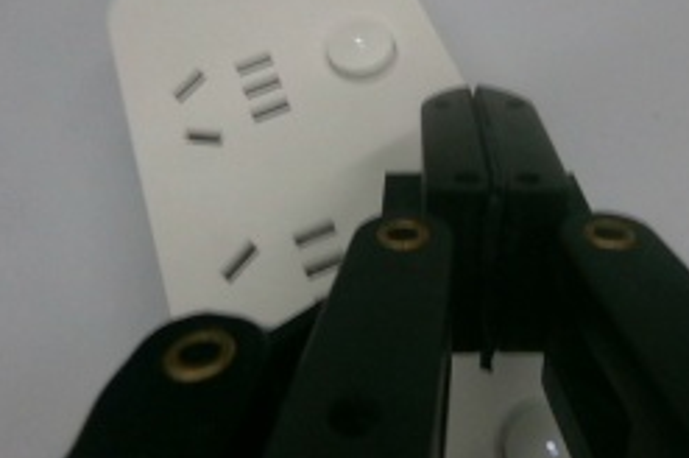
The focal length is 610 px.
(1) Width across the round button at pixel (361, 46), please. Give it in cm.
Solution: 1.4 centimeters
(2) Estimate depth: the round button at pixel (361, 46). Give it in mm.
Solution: 126 millimeters
